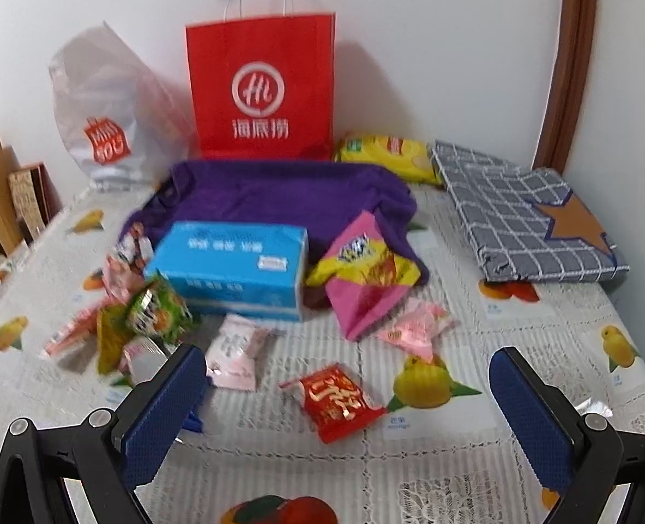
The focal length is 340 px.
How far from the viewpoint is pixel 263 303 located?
12.05 inches

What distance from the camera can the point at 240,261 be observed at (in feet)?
0.995

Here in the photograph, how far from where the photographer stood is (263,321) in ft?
1.059

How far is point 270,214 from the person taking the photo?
464 millimetres

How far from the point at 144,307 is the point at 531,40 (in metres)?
0.745

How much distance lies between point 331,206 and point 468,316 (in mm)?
247

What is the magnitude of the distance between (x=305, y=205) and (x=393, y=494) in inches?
15.11

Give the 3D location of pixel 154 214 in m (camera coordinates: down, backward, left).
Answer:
(-0.065, -0.432, 0.240)

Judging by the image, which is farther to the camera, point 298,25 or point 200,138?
point 200,138

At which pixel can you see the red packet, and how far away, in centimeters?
(335,398), 23.6 centimeters

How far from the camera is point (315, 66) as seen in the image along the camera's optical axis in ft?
1.387

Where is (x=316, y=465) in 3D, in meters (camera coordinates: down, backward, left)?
(0.149, -0.214, 0.007)

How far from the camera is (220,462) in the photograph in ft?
0.699

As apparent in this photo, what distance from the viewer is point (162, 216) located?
1.455ft

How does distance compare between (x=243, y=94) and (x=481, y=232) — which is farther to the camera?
(x=243, y=94)

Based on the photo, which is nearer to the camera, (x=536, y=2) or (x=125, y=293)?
(x=125, y=293)

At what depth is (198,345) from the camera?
29.9cm

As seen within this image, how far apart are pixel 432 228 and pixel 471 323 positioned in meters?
0.165
